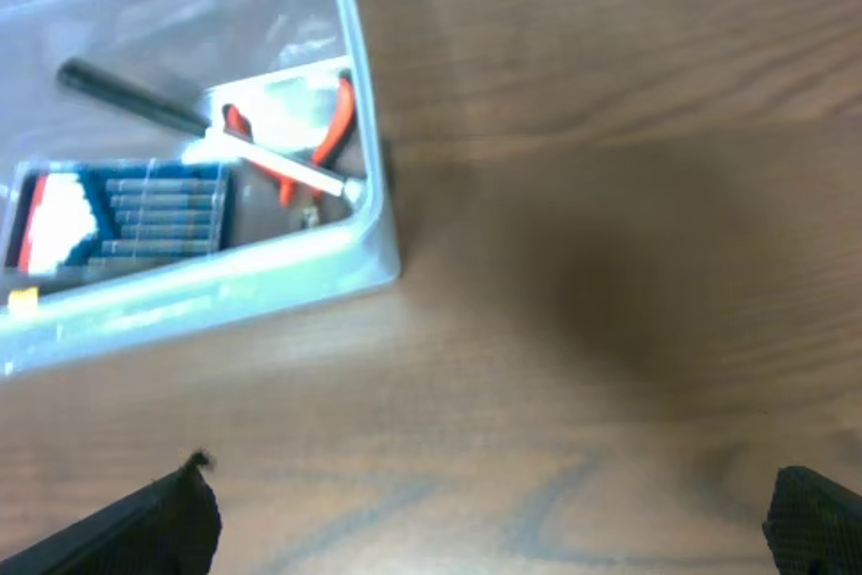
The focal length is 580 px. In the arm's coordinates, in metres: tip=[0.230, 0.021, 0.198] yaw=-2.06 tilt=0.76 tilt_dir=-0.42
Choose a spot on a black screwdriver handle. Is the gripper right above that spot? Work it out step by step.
Black screwdriver handle: at (90, 81)
Going straight down, the gripper lands at: (519, 507)
Error right in the picture ≈ -0.227 m
Error up in the picture ≈ 0.217 m
Picture right, in the arm's axes = (cos(yaw), sin(yaw)) = (cos(-2.06), sin(-2.06)) = (-0.470, -0.883)
Picture up, in the arm's axes = (-sin(yaw), cos(yaw)) = (0.883, -0.470)
Move = error right × picture right + error up × picture up = -0.227 × (-0.470, -0.883) + 0.217 × (0.883, -0.470) = (0.298, 0.098) m
Goal = tip + move = (0.230, 0.021) + (0.298, 0.098) = (0.528, 0.119) m
Length of the move = √(0.298² + 0.098²) = 0.314 m
Lined up (within 0.02 m)? 0.314 ≥ 0.02, so no
